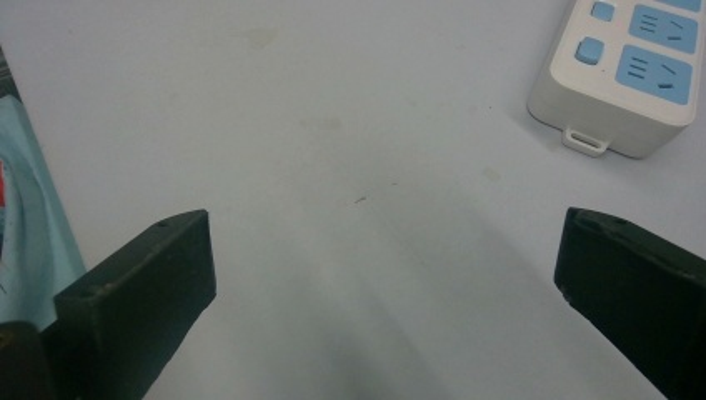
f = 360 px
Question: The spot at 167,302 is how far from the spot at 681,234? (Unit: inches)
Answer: 8.7

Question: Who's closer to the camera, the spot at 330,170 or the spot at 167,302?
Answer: spot at 167,302

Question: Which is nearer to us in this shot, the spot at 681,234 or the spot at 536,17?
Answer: spot at 681,234

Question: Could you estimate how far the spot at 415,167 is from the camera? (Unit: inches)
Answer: 7.4

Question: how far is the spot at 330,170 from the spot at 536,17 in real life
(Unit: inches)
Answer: 7.6

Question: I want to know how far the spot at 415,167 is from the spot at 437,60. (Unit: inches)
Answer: 3.3

